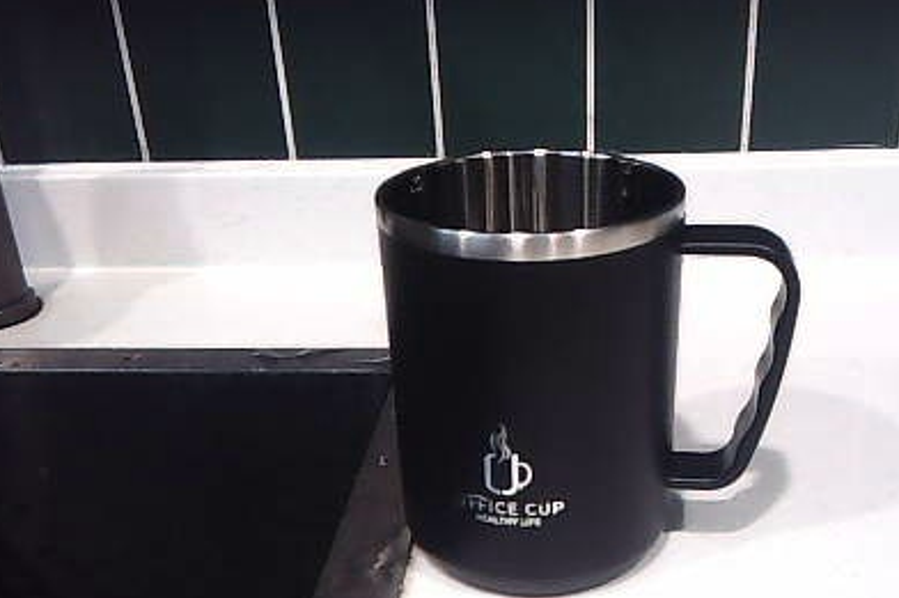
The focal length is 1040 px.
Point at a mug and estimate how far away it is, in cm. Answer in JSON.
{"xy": [530, 264], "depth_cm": 25.2}
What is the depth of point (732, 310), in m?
0.50
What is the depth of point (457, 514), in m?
0.30
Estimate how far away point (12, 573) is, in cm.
48.7
